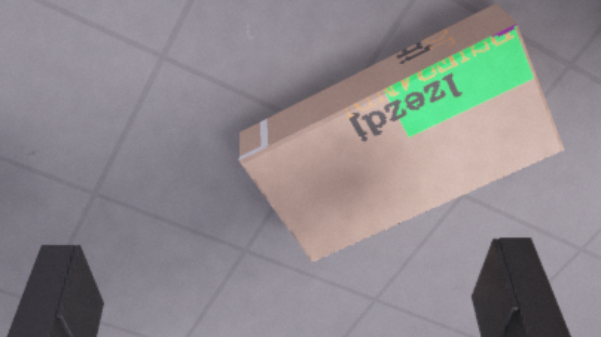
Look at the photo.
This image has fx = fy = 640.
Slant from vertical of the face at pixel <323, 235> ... 90°
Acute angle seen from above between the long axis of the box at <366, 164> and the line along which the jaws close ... 28°
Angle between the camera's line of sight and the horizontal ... 56°
